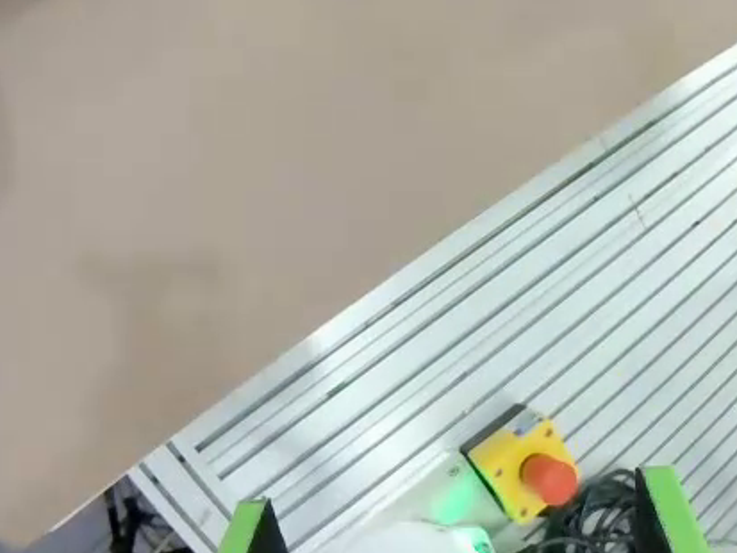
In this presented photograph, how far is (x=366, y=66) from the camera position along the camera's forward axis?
0.398 m

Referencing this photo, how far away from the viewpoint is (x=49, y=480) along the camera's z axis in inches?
14.01

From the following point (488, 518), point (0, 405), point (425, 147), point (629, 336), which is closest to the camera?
point (0, 405)

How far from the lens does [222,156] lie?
0.377 metres

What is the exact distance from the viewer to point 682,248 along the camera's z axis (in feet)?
2.078

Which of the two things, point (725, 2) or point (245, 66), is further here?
point (725, 2)

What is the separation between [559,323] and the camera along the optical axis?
598mm

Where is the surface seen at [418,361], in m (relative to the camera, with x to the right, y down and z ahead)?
(0.043, 0.074, 0.563)

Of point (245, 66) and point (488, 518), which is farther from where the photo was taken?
point (488, 518)

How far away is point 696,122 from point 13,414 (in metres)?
0.689

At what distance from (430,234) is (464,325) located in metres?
0.179

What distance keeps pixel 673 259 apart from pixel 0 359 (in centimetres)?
61.8

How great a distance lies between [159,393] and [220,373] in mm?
39

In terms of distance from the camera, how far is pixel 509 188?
0.428 metres

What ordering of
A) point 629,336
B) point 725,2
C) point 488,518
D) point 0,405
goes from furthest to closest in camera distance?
1. point 629,336
2. point 488,518
3. point 725,2
4. point 0,405

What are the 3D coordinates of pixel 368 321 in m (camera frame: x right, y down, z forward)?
(0.000, 0.039, 0.551)

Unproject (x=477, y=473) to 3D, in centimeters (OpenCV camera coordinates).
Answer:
(9.8, 18.1, 56.7)

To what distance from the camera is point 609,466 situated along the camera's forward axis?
62.3cm

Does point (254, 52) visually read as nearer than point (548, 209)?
Yes

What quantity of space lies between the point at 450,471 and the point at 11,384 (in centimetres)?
38.6

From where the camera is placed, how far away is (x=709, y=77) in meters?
0.635

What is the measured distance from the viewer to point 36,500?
0.353 m

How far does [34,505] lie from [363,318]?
30.5cm
